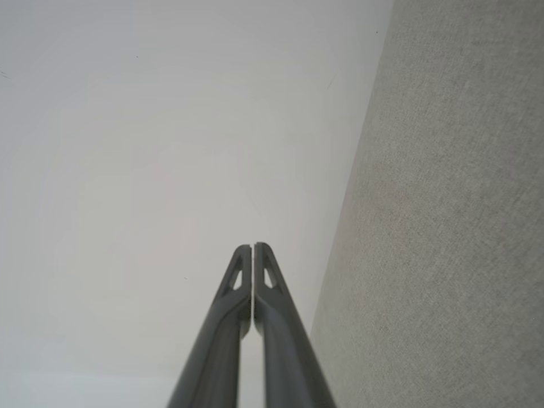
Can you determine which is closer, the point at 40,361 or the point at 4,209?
the point at 4,209

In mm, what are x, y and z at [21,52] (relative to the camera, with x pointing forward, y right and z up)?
(413, -410, 249)

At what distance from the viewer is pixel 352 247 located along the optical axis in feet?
1.248

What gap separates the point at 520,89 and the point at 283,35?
405mm

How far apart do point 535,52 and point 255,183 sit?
0.459 m

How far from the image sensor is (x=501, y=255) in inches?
6.36

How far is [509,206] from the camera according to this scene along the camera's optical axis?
0.158m

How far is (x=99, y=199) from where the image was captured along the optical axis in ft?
1.785

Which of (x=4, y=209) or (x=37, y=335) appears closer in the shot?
(x=4, y=209)

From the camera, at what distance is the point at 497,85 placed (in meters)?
0.168

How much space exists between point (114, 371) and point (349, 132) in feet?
2.895

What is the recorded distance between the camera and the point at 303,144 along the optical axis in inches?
21.79

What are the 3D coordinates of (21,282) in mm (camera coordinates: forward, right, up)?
(597, -583, -184)

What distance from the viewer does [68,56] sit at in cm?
42.9

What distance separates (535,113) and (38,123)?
0.645 metres

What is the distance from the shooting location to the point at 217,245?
24.26 inches

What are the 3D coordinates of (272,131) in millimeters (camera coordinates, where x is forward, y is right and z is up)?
(536, 0, 137)

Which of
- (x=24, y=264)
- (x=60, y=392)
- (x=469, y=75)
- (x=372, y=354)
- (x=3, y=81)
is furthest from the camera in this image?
(x=60, y=392)

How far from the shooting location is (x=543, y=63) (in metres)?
0.142

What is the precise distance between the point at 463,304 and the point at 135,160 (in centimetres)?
52.9

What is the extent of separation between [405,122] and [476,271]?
0.146 m

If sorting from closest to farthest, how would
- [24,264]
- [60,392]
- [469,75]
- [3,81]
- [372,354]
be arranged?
[469,75]
[372,354]
[3,81]
[24,264]
[60,392]

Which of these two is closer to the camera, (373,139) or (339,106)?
(373,139)
